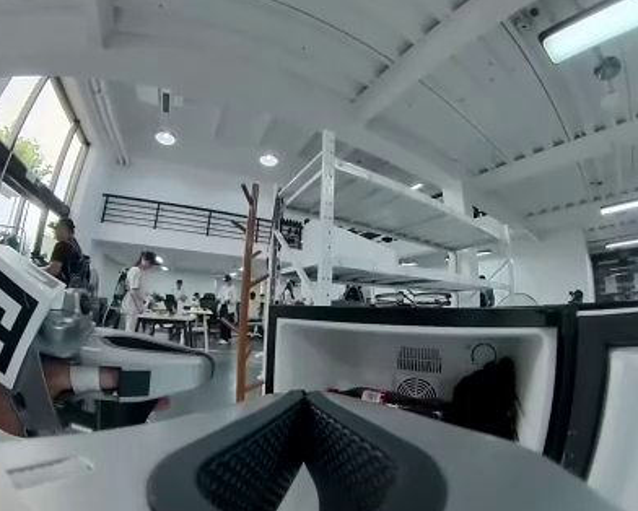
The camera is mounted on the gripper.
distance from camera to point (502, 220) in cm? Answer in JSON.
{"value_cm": 318}
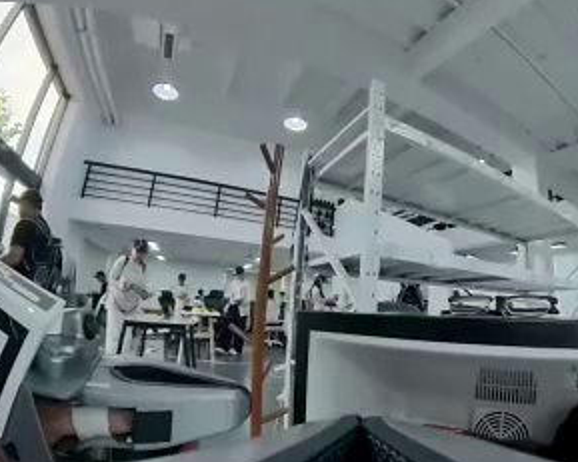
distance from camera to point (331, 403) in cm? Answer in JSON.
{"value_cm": 32}
